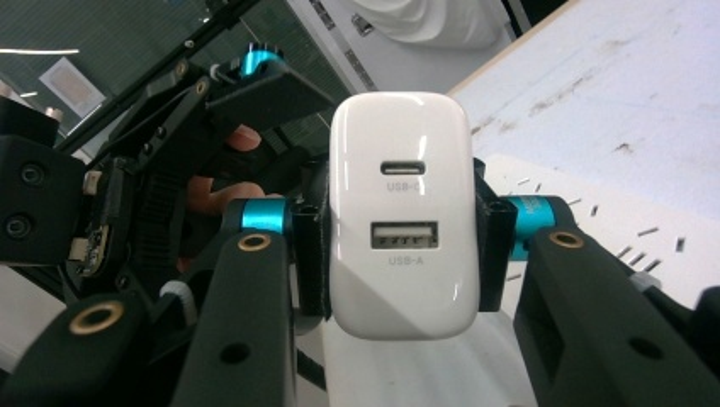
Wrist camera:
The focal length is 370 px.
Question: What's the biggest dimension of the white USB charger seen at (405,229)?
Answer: Around 6.1 centimetres, longest side.

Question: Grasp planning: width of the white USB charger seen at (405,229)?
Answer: The white USB charger seen at (405,229): about 3.4 centimetres.

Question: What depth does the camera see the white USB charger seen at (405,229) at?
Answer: 8.8 centimetres.

